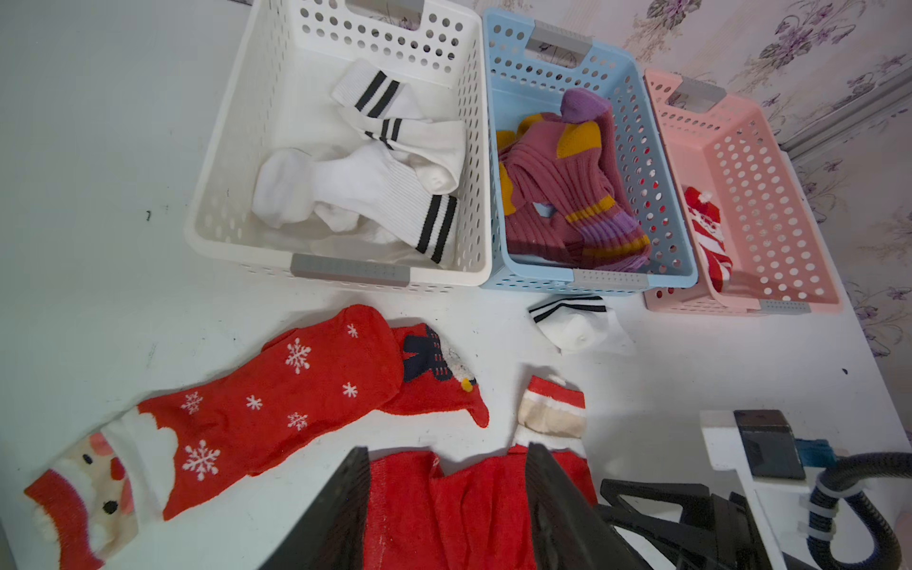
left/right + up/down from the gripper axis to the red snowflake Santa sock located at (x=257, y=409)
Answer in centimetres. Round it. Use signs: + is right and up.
[-14, -10]

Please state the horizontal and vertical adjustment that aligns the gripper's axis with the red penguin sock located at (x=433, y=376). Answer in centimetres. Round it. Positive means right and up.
[-1, -10]

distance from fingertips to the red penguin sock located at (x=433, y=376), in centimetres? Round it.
17

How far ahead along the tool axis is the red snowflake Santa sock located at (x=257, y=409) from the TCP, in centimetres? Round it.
11

